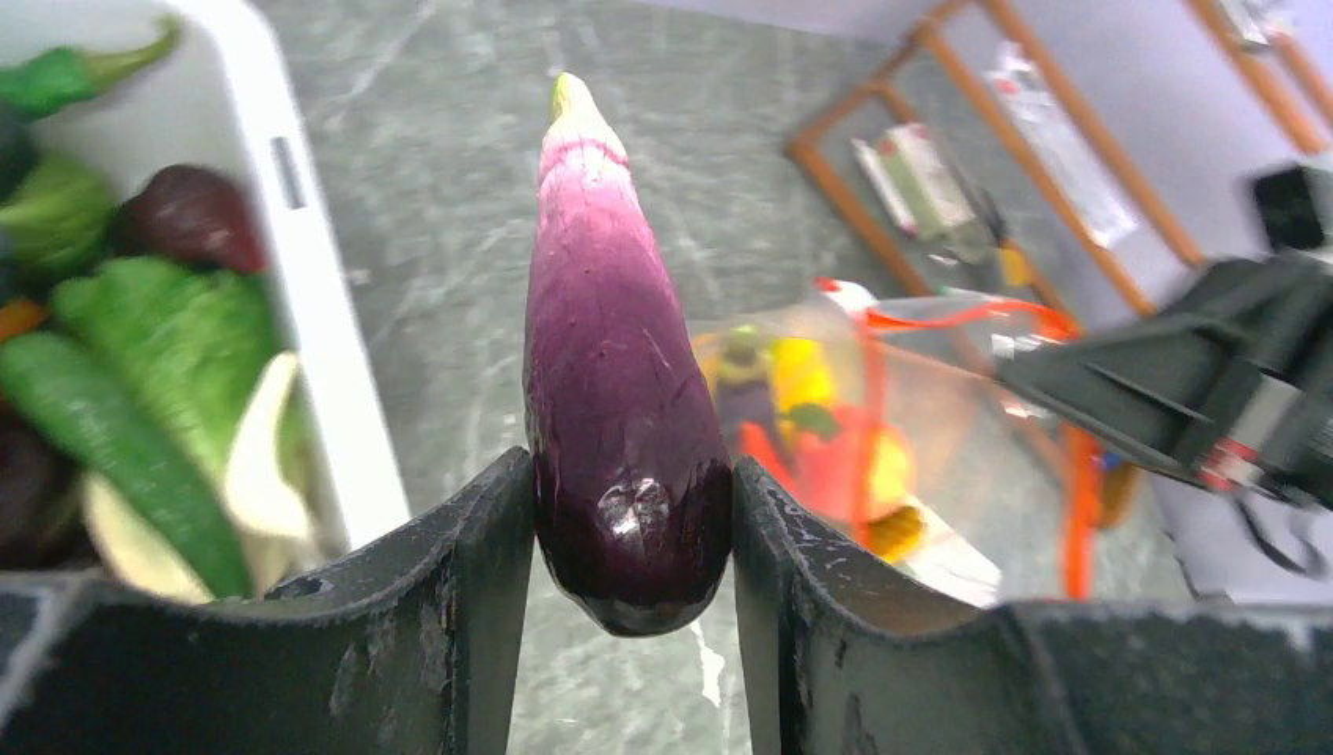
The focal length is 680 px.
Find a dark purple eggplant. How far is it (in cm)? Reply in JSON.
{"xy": [631, 460], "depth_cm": 12.5}
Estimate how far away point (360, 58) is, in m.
0.49
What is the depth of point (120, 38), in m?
0.30
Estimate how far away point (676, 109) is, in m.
0.62
